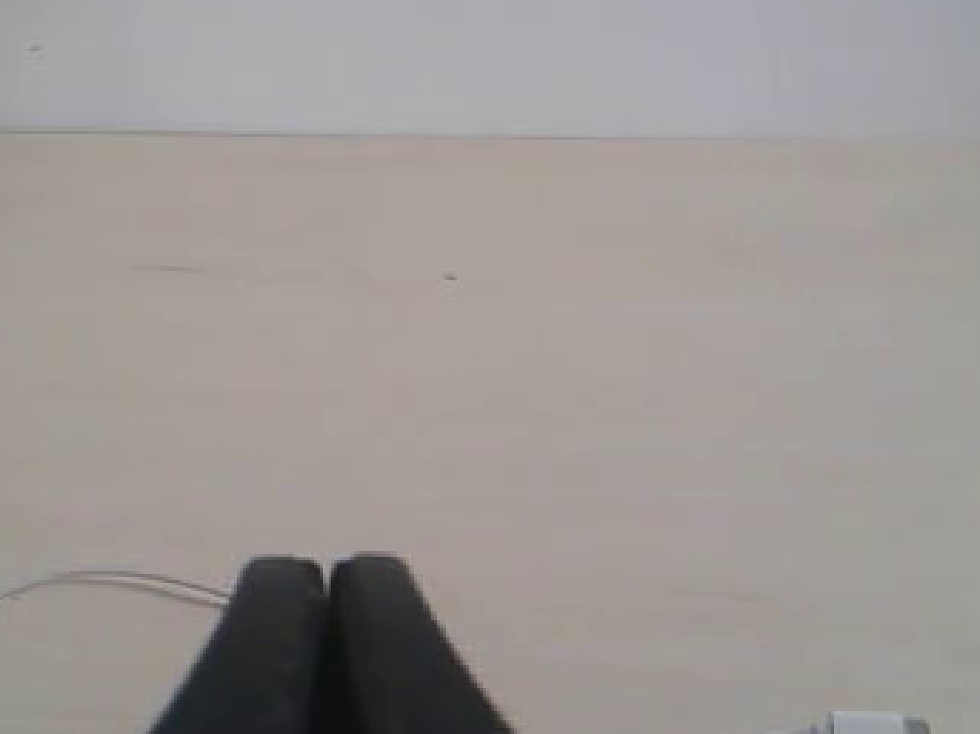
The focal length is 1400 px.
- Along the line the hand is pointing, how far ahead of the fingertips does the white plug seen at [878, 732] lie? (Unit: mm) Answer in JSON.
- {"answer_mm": 200}
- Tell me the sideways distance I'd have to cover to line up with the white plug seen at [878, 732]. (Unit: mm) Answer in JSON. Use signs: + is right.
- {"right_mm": 146}
